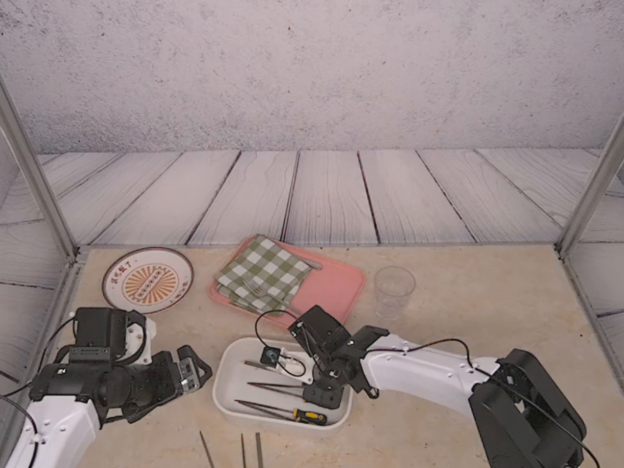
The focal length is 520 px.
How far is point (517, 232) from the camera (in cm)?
125.0
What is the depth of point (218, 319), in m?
1.10
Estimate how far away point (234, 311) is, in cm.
110.9
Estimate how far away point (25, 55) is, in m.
0.93
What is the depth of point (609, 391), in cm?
99.5
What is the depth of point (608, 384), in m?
1.01
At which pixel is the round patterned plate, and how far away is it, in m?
(149, 278), 1.175 m
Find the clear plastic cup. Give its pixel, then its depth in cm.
(392, 284), 111.8 cm
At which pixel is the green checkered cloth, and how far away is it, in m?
(264, 275), 1.160 m
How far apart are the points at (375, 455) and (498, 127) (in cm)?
68.0
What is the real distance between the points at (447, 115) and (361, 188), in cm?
23.0
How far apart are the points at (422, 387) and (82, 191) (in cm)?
87.3
